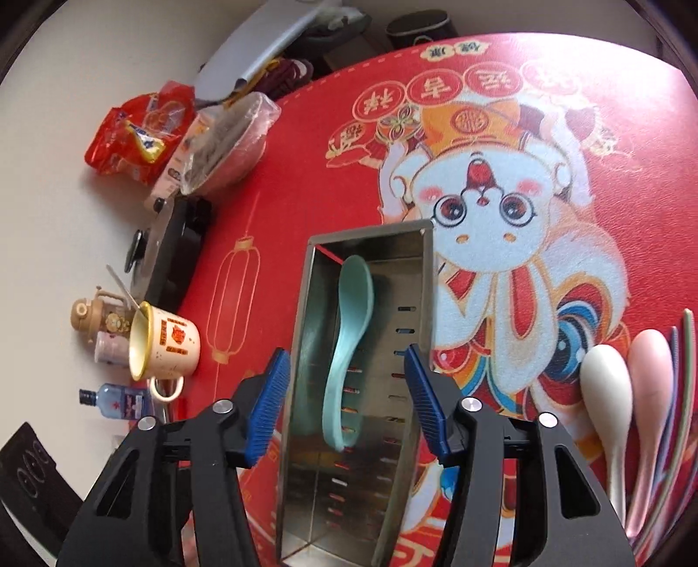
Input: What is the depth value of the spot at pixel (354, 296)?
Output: 197 mm
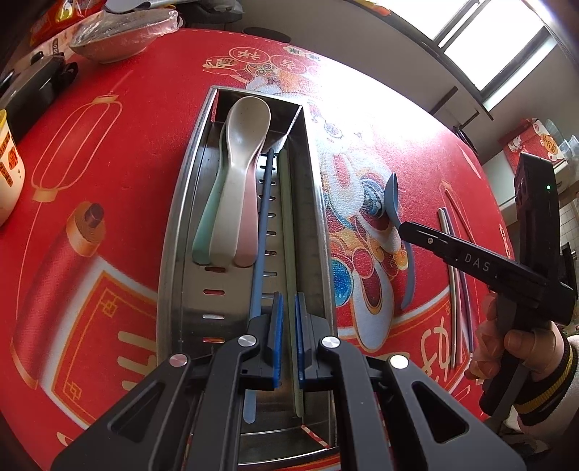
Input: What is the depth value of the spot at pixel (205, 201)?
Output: 161 mm
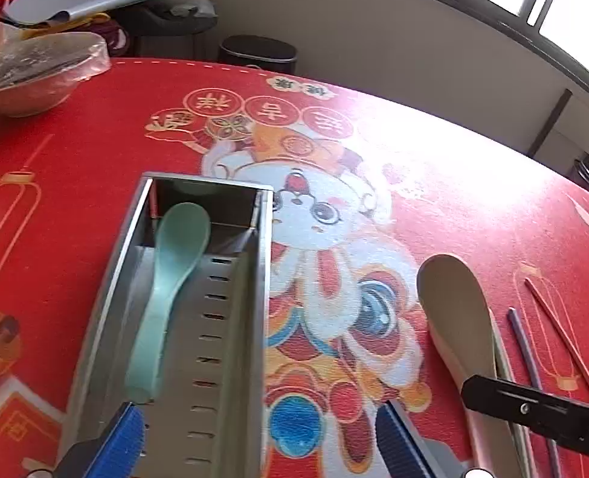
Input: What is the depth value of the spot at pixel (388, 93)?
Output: 1262 mm
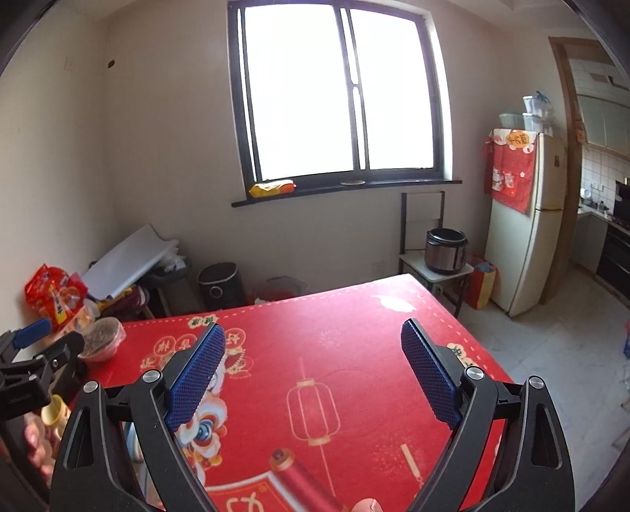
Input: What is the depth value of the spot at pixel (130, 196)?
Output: 1124 mm
